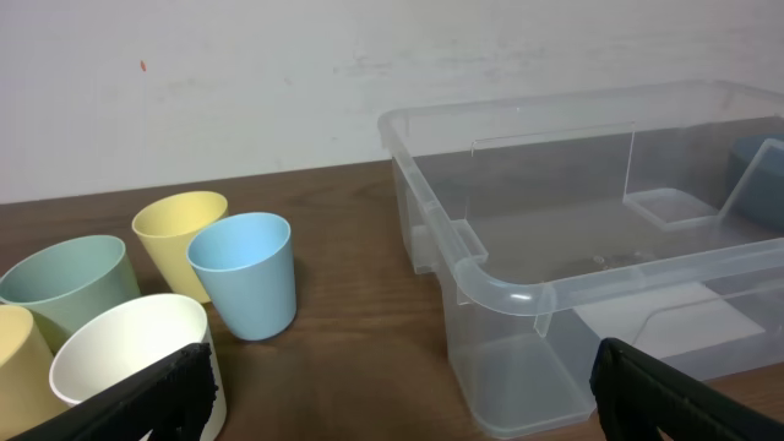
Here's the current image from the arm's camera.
1. In order to align with the container at (586, 240), should the arm translate left or right?
Right
2. How far in the gripper's pointing direction does the blue cup lie beyond the fingertips?
About 16.7 cm
3. From the jaws, how far left or right is the blue cup?
9.3 cm to the left
